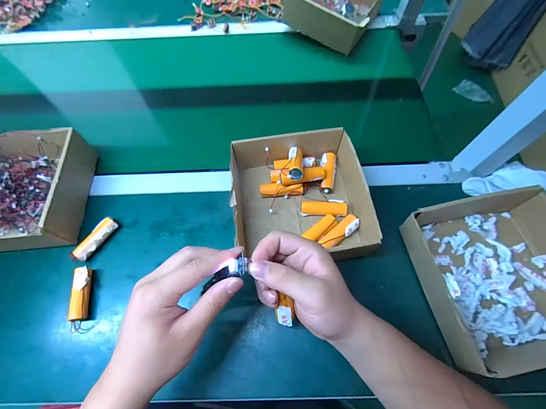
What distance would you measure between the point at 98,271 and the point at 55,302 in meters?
0.069

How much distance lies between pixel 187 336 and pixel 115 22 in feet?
2.829

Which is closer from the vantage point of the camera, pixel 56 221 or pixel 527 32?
pixel 56 221

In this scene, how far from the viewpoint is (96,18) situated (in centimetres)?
72.7

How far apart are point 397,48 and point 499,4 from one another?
4.683 feet

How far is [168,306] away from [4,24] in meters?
0.973

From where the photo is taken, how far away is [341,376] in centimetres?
33.6

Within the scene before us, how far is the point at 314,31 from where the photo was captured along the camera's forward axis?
0.616 metres

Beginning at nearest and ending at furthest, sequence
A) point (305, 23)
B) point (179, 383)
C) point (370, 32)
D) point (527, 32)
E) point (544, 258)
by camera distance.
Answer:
point (179, 383) < point (544, 258) < point (305, 23) < point (370, 32) < point (527, 32)

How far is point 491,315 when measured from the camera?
34.1cm

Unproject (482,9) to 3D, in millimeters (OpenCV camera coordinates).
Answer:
(1233, -1149, 1552)

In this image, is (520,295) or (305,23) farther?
(305,23)

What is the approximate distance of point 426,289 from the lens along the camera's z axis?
0.360m

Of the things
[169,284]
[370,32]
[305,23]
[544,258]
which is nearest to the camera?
[169,284]

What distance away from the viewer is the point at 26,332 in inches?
14.56

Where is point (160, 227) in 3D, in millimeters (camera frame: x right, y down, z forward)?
(-183, 37, 431)

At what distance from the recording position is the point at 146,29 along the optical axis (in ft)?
2.284

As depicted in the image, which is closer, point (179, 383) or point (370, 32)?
point (179, 383)

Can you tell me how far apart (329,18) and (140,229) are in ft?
1.918

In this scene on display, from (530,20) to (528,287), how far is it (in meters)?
1.857

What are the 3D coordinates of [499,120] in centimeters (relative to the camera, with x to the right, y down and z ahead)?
(32.2, -11.9, 37.5)

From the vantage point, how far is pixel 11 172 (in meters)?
0.467

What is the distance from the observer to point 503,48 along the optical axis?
5.051 ft
